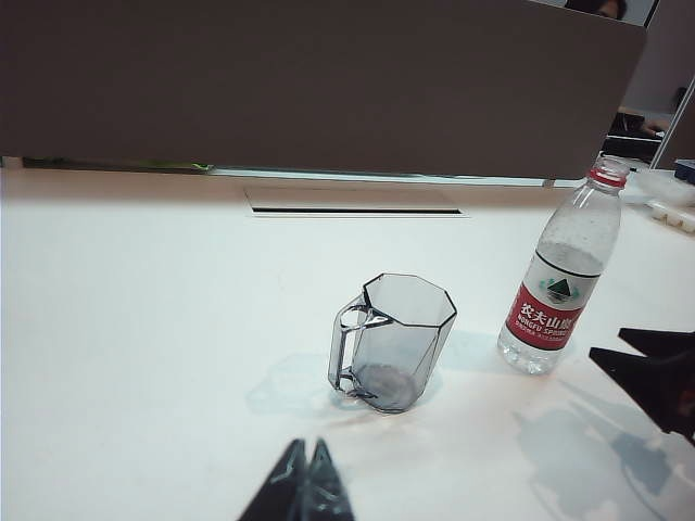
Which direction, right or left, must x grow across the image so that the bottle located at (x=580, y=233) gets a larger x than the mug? Right.
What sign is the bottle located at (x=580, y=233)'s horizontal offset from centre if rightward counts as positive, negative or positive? Positive.
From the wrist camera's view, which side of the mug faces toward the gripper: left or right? Left.
